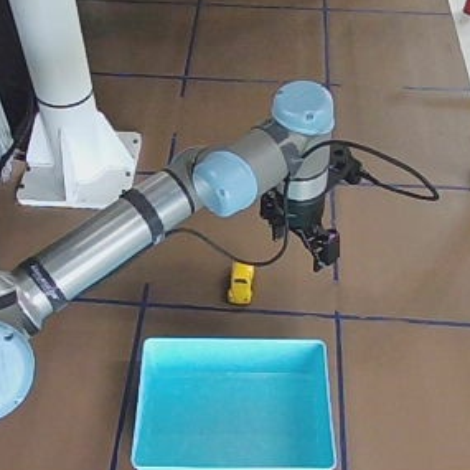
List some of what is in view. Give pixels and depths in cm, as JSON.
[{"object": "white support column", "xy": [75, 157], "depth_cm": 137.1}]
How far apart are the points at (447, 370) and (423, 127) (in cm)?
74.2
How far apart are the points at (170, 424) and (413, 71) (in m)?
1.28
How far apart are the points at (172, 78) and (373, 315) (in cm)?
93.7
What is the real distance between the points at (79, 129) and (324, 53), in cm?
84.4
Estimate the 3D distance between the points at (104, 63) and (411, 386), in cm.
127.4
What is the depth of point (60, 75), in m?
1.22
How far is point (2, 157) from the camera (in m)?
1.44
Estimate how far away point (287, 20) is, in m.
1.89
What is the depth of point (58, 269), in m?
0.78
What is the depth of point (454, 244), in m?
1.35
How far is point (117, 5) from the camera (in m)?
1.94
